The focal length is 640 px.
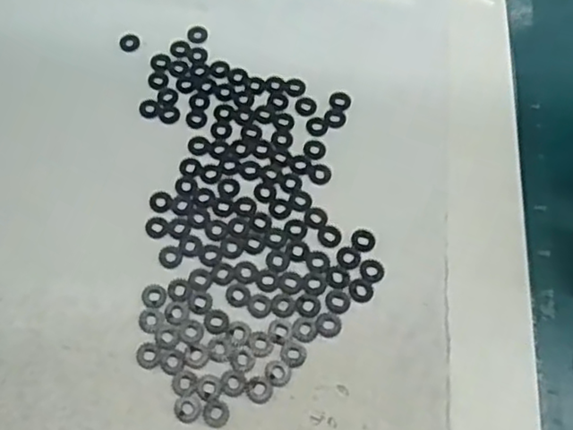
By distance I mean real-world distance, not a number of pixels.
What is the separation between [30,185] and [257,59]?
13.2cm

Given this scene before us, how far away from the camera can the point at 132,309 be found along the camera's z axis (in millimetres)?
270

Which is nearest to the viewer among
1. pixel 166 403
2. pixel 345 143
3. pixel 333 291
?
pixel 166 403

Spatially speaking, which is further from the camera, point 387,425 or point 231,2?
point 231,2

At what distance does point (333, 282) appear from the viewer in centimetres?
28.4

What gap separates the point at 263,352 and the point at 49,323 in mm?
93

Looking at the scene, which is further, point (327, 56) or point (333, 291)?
point (327, 56)

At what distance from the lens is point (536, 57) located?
344mm

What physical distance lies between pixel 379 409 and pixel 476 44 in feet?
0.634

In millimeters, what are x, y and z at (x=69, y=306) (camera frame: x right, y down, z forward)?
(-95, 40, 269)

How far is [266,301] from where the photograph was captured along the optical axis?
278 mm

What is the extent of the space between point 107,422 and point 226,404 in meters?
0.048

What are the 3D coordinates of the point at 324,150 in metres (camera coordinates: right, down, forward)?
(0.017, -0.032, 0.312)

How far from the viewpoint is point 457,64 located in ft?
1.107

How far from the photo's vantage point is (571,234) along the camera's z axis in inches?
11.98

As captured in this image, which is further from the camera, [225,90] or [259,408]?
[225,90]

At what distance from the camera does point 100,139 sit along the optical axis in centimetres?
30.6

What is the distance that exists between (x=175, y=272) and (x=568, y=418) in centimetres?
16.9

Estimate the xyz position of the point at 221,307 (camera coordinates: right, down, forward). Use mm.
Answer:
(-29, 40, 275)

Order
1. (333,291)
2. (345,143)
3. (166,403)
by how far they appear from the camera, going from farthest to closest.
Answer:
(345,143) > (333,291) > (166,403)

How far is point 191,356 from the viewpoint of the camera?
0.870 ft

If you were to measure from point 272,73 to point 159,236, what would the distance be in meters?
0.105

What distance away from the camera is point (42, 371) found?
0.844 ft
